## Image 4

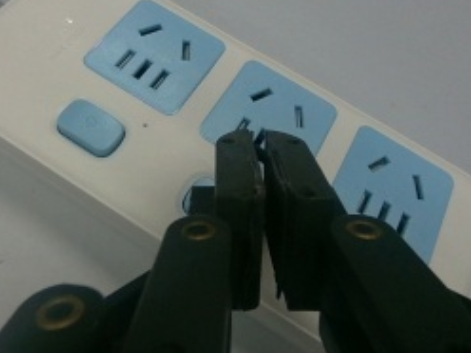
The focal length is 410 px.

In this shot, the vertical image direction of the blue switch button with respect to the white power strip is down.
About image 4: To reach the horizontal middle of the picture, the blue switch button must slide right.
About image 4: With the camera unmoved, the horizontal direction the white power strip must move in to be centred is right.
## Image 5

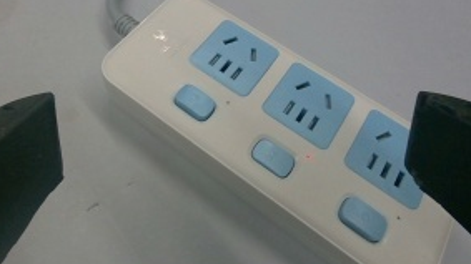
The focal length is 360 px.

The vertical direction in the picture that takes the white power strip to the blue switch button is down.
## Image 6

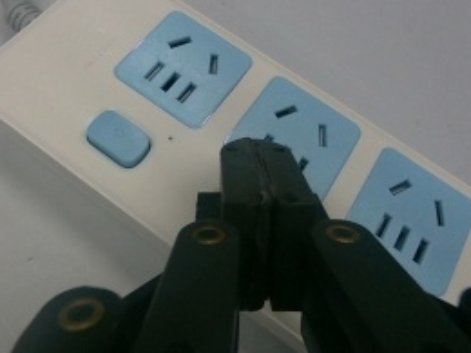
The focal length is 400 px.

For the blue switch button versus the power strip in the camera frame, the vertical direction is down.
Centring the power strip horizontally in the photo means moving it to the right.
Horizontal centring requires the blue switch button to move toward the right.
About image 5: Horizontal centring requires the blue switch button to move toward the left.
